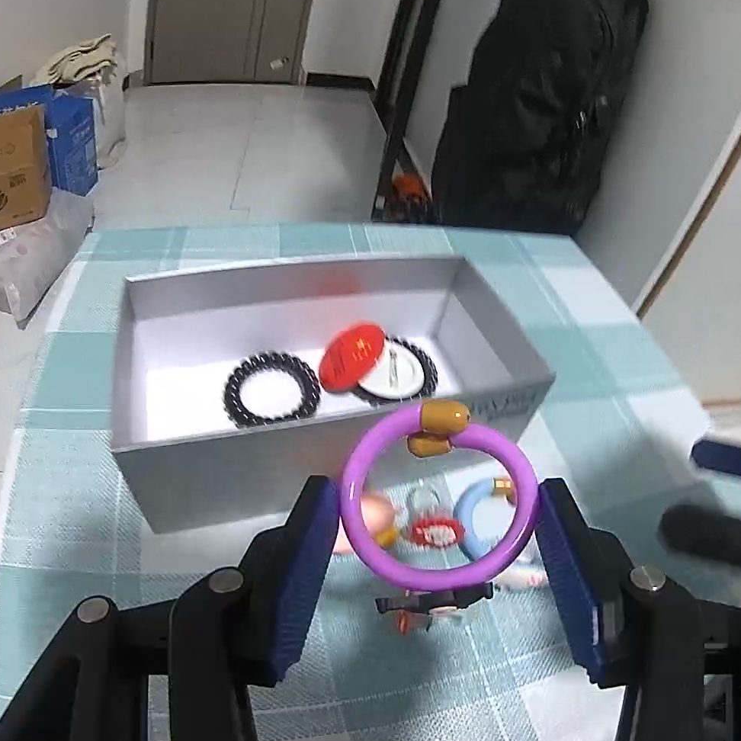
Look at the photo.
How wide is the red disc at (353, 355) where the fingers would close on it (m)? Roughly is fine.
Answer:
Roughly 0.04 m.
Taking depth into account, what's the distance between the grey box at (252, 466) and the black bag at (542, 100) (m)? Roughly is fine.
Answer:
Roughly 0.50 m.
Now determine: the grey box at (252, 466) or the red disc at (353, 355), which is farther from the camera?
Answer:
The red disc.
